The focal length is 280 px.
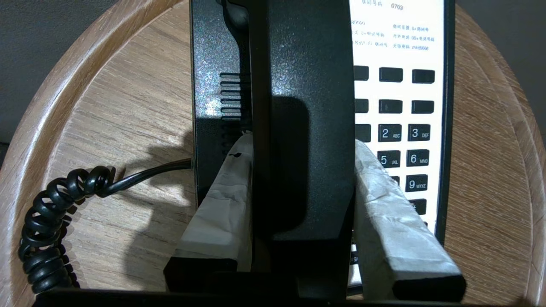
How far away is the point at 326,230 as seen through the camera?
0.297 feet

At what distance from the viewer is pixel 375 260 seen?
6.9 cm

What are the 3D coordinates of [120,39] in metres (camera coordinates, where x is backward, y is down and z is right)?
(-0.166, -0.070, -0.092)

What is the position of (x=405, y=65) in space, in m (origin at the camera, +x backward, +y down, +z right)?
(-0.144, -0.047, 0.068)

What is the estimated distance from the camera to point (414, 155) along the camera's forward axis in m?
0.162

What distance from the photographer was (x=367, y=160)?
3.82 inches

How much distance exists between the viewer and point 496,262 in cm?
24.5

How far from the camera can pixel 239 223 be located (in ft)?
0.240

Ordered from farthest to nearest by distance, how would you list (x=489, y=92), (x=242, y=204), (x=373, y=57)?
(x=489, y=92) → (x=373, y=57) → (x=242, y=204)

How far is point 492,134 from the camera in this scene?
24.0cm

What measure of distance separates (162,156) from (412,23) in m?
0.165

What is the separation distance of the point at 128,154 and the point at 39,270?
0.071 metres

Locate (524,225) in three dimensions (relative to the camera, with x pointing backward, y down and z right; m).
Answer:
(-0.251, 0.062, 0.226)

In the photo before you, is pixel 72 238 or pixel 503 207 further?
pixel 503 207

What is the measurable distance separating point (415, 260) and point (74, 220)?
17.5cm

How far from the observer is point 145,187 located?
169mm

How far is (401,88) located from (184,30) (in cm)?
13.1

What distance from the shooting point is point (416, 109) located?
154 mm

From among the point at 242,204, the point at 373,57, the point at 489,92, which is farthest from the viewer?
the point at 489,92

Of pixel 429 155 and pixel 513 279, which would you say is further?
pixel 513 279

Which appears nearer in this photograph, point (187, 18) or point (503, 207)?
point (187, 18)

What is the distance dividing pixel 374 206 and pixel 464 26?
0.226 m

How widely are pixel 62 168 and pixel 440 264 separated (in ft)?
0.612
